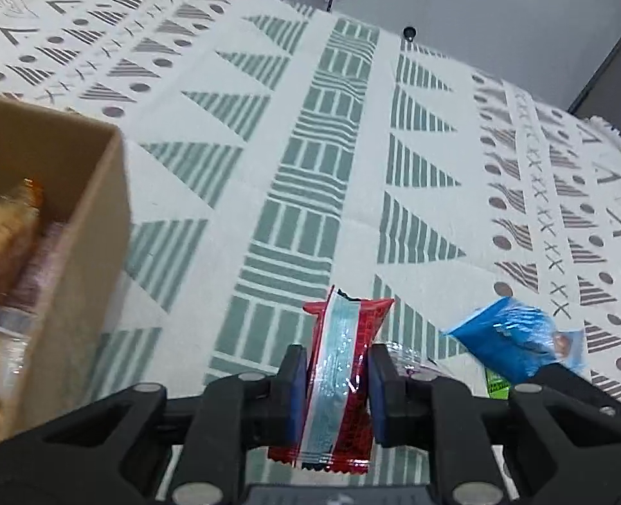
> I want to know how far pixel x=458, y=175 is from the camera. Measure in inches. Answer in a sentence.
In camera coordinates, pixel x=458, y=175 has a depth of 16.3 in.
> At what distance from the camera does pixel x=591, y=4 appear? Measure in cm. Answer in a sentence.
The camera sees pixel x=591, y=4 at a depth of 120.7 cm.
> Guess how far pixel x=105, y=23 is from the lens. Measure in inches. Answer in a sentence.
The camera sees pixel x=105, y=23 at a depth of 16.9 in.
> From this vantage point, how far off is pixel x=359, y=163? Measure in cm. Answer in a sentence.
The range from the camera to pixel x=359, y=163 is 38.7 cm.
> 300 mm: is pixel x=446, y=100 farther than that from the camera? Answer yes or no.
Yes.
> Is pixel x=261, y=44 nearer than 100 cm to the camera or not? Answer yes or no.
Yes.
